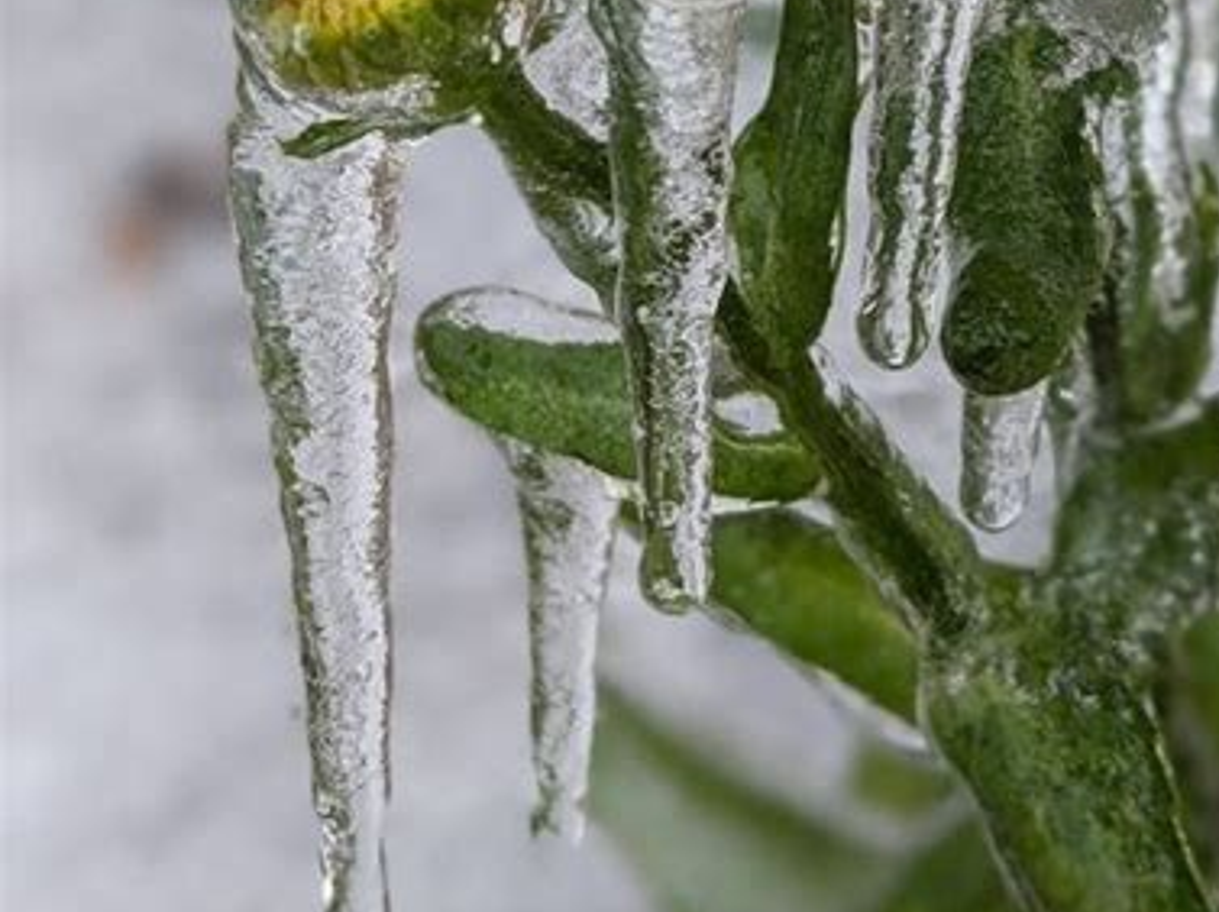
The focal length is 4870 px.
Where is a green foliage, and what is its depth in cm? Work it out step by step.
Location: (577, 399)
Endpoints: (415, 337), (813, 486)
Size in pixels = √((813 − 415)² + (486 − 337)²) = 425 px
Physical size ≈ 2.1 cm
Distance = focal length × physical size / size in pixels = 4870 × 2.1 / 425 = 24.1 cm
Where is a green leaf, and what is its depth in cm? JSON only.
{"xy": [1091, 836], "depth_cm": 24.2}
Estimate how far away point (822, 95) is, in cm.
22.8
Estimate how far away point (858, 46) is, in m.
0.228
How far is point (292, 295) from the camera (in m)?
0.225
